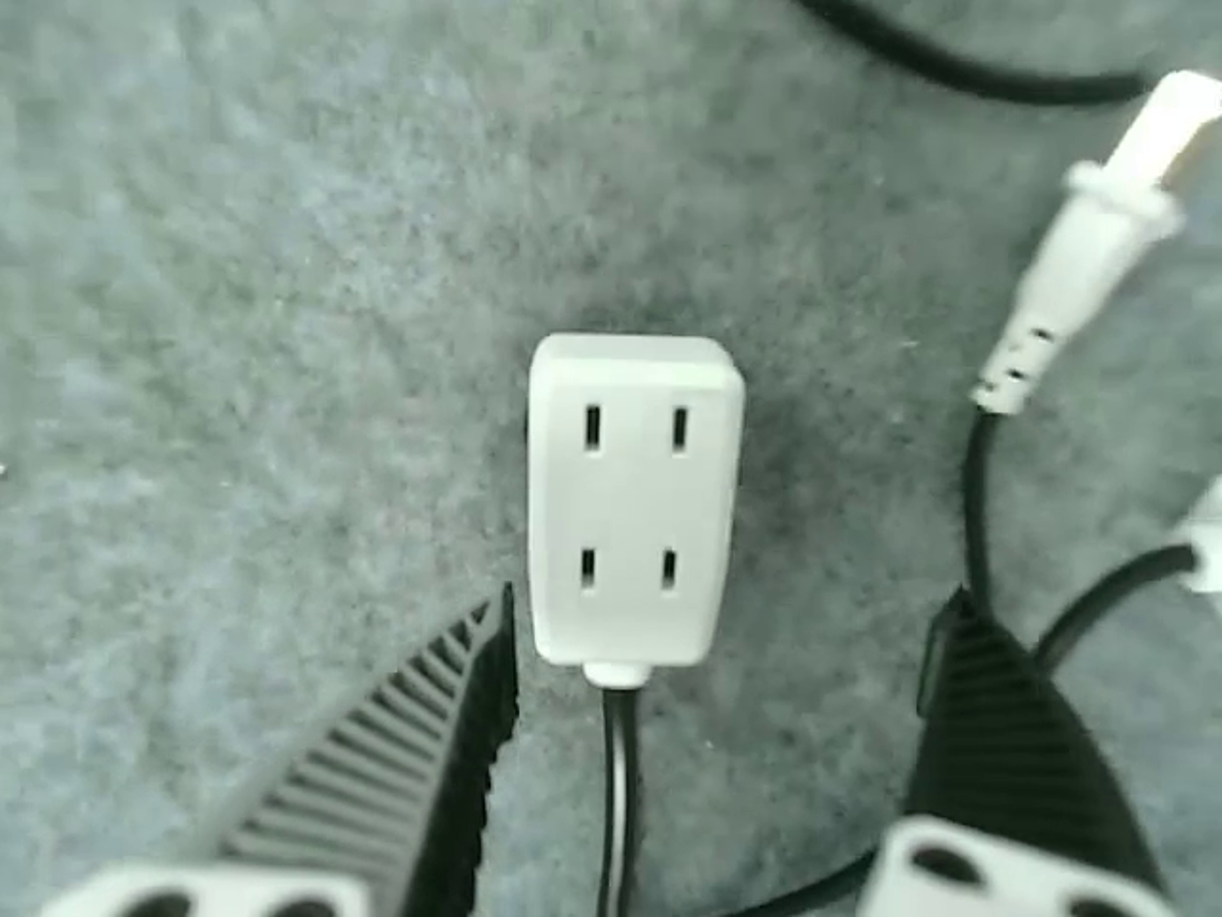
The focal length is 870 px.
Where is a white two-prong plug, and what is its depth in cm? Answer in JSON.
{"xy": [1077, 249], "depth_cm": 12.1}
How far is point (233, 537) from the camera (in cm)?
13.2
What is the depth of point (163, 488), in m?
0.130
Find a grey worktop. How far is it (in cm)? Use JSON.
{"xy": [228, 287], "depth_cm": 12.4}
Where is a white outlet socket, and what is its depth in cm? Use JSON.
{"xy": [636, 503], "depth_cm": 10.8}
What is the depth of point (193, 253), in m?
0.124
